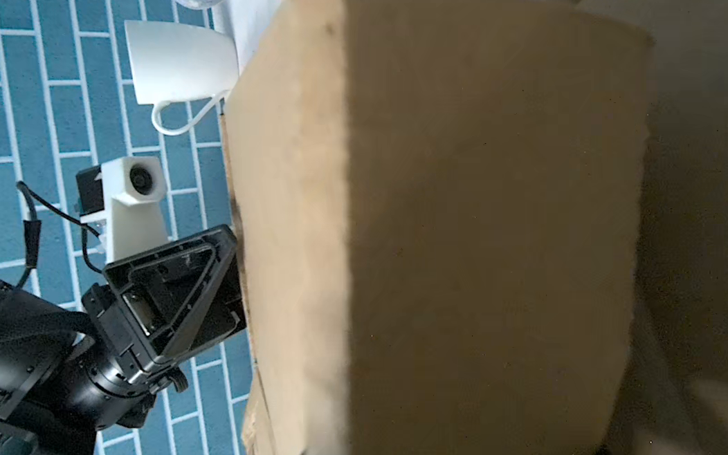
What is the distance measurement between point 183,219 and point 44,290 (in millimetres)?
181

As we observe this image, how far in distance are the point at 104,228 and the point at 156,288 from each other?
0.078 metres

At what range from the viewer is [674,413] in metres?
0.093

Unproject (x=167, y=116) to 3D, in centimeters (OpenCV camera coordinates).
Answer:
(-28.6, -15.9, 76.0)

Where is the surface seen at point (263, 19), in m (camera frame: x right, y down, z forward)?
(-0.083, -0.169, 0.414)

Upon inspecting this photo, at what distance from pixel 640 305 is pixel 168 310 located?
0.287 meters

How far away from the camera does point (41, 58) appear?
71.0 cm

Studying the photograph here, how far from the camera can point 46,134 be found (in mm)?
714

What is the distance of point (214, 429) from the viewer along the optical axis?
2.623ft

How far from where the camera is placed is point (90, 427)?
383 millimetres

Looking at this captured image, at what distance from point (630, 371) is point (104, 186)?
355 millimetres

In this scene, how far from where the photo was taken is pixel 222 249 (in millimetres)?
318

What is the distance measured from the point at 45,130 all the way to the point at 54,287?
0.650 feet

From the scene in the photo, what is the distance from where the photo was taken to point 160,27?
1.756ft

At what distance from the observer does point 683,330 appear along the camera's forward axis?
8.8 centimetres

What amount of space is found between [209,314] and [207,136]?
1.593 feet

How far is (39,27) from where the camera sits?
70.8 cm

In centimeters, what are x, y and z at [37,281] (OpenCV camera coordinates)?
(-42.1, 6.3, 71.5)
